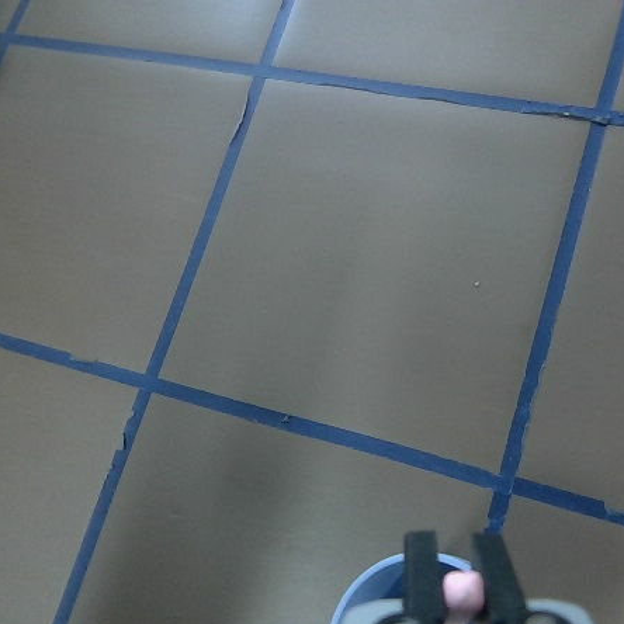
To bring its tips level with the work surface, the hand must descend 21.4cm.
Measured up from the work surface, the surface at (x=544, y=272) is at 0.0cm.
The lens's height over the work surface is 38.2cm.
